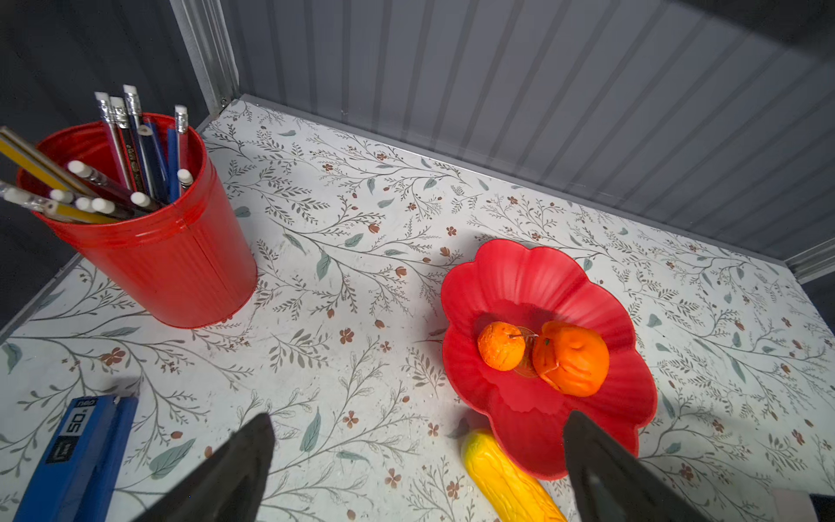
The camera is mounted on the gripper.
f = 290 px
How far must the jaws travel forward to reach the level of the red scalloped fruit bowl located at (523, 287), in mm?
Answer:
Around 281 mm.
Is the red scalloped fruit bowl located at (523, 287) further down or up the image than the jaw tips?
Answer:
Up.
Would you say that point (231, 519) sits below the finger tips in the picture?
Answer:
Yes.
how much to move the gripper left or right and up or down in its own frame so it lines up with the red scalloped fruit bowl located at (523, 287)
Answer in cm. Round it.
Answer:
Right by 15 cm, down by 12 cm.
